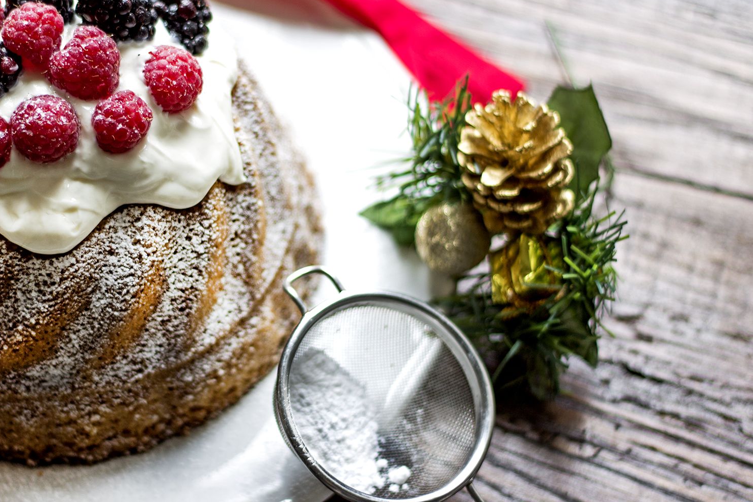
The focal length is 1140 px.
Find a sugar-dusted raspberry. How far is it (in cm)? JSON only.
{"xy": [86, 64], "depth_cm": 31.8}
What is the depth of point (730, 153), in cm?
44.4
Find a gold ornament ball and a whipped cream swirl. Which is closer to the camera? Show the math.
Gold ornament ball: pixel (451, 238), depth ≈ 36.6 cm
Whipped cream swirl: pixel (82, 171), depth ≈ 32.7 cm
Compare the depths: 32.7 < 36.6
Closer to the camera: whipped cream swirl
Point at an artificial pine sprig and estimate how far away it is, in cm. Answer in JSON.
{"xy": [562, 264], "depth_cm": 36.3}
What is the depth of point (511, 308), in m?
0.366
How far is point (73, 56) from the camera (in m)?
0.318
